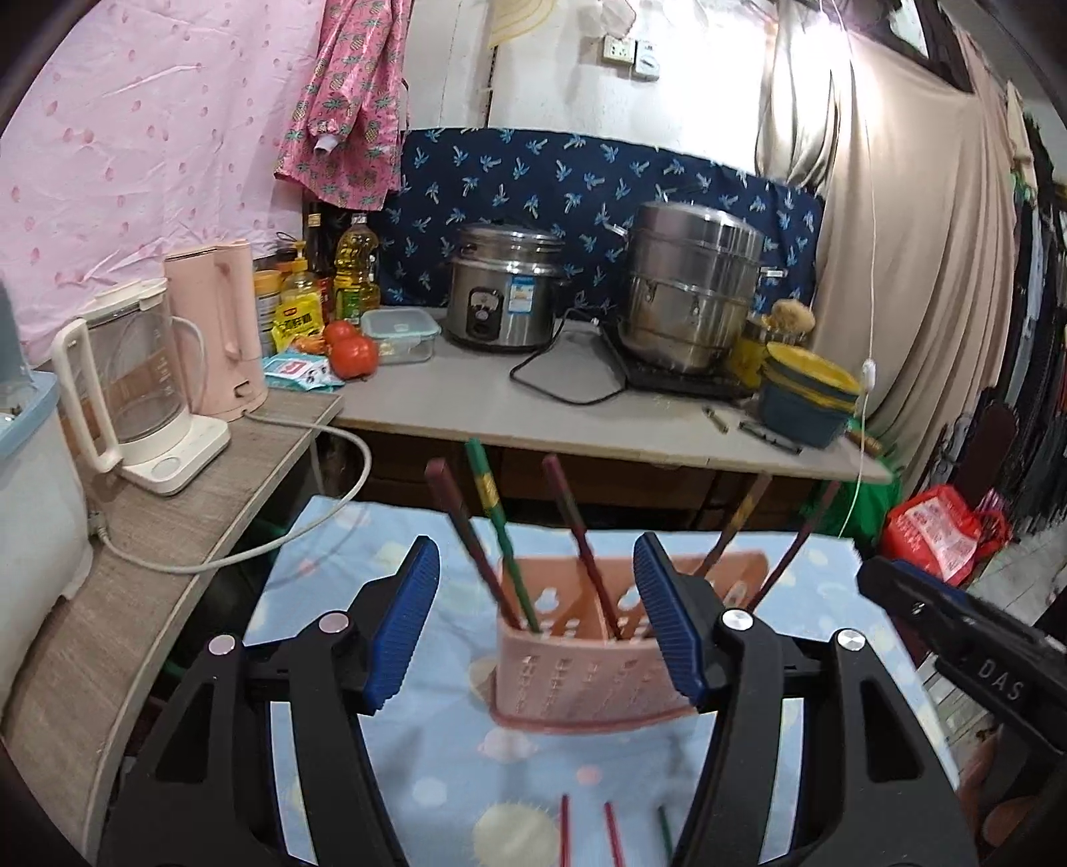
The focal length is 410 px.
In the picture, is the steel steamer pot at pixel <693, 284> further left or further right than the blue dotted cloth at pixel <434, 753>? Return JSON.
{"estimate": "right"}
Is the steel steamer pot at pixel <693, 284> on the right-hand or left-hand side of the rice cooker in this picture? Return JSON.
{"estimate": "right"}
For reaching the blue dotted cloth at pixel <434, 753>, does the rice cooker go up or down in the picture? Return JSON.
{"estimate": "down"}
